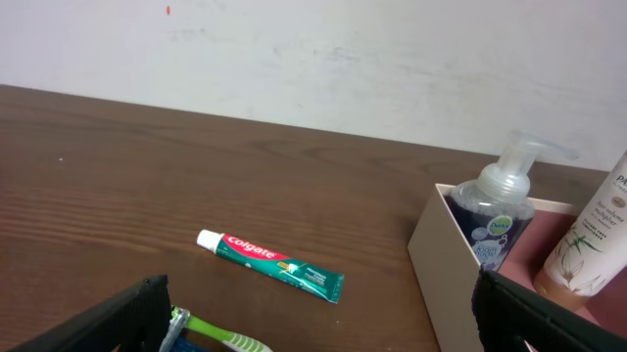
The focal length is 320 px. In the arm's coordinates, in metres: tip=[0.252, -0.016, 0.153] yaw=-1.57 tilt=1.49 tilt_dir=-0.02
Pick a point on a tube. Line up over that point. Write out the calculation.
Tube: pixel (318, 282)
Spot straight below the gripper: below the image
Offset right in the image ≈ 0.035 m
Offset up in the image ≈ 0.139 m
Image right, in the arm's axes = (cos(yaw), sin(yaw)) = (cos(-1.57), sin(-1.57)) = (0.001, -1.000)
Image up, in the arm's axes = (-sin(yaw), cos(yaw)) = (1.000, 0.001)
Move = offset right · image right + offset up · image up = 0.035 · (0.001, -1.000) + 0.139 · (1.000, 0.001) = (0.139, -0.035) m
New position = tip + move = (0.252, -0.016) + (0.139, -0.035) = (0.391, -0.051) m
Distance to move = √(0.139² + (-0.035)²) = 0.143 m
Lined up already (within 0.02 m)? 0.143 ≥ 0.02, so no
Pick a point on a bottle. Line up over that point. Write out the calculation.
Bottle: pixel (491, 206)
Spot straight below the gripper: below the image
Offset right in the image ≈ 0.173 m
Offset up in the image ≈ 0.165 m
Image right, in the arm's axes = (cos(yaw), sin(yaw)) = (cos(-1.57), sin(-1.57)) = (0.001, -1.000)
Image up, in the arm's axes = (-sin(yaw), cos(yaw)) = (1.000, 0.001)
Move = offset right · image right + offset up · image up = 0.173 · (0.001, -1.000) + 0.165 · (1.000, 0.001) = (0.165, -0.173) m
New position = tip + move = (0.252, -0.016) + (0.165, -0.173) = (0.417, -0.189) m
Distance to move = √(0.165² + (-0.173)²) = 0.239 m
Lined up already (within 0.02 m)? 0.239 ≥ 0.02, so no
